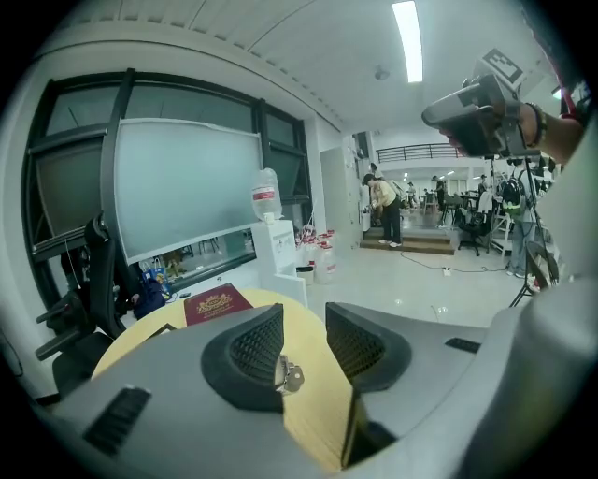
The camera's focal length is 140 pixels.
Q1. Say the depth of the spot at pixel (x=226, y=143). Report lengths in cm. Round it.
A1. It's about 130 centimetres away.

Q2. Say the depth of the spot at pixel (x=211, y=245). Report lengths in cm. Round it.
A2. It's about 150 centimetres away.

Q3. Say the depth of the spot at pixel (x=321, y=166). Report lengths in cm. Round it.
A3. It's about 215 centimetres away.

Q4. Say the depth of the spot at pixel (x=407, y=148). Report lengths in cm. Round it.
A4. It's about 574 centimetres away.

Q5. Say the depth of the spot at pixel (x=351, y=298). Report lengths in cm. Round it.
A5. It's about 132 centimetres away.

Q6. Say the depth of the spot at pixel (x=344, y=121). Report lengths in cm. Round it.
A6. It's about 258 centimetres away.

